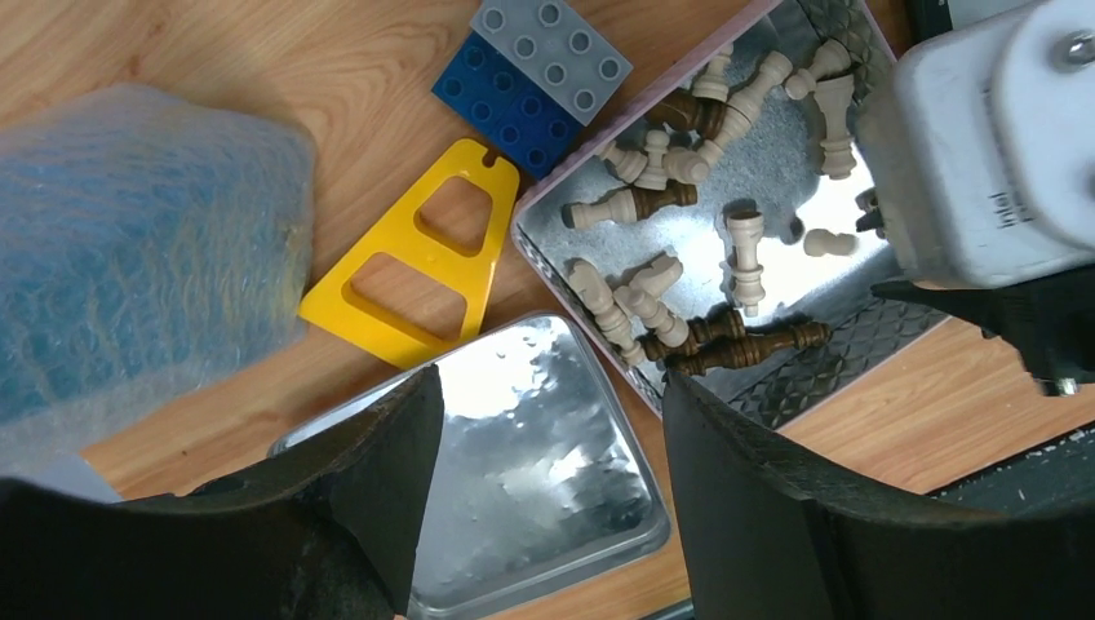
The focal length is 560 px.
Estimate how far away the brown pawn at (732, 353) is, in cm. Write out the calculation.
Real size ~ 8.8 cm
Endpoints: (668, 365), (830, 335)
Size in the image = sqrt((830 - 668)**2 + (365 - 335)**2) = 165 px
Distance from the camera = focal length * real size / size in the image = 560 * 8.8 / 165 = 29.9 cm
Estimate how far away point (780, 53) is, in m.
0.27
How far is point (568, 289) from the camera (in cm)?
29.2
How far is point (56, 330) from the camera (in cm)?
14.1
